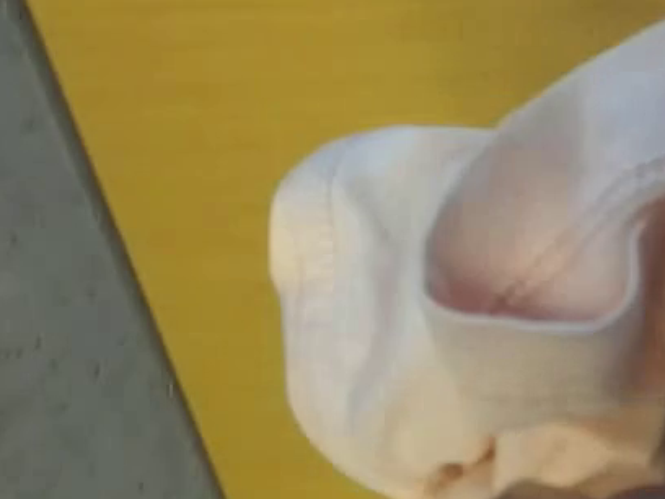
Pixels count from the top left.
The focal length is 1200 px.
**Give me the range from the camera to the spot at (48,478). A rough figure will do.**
Around 485 mm.

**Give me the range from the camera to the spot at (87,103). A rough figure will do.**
Around 483 mm.

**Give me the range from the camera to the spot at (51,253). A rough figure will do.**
Around 481 mm.

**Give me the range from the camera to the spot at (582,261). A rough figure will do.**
Around 149 mm.

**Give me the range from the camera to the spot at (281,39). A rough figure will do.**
Around 424 mm.

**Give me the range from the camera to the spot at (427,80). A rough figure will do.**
Around 403 mm.

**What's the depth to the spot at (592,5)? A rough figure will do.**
Around 362 mm.

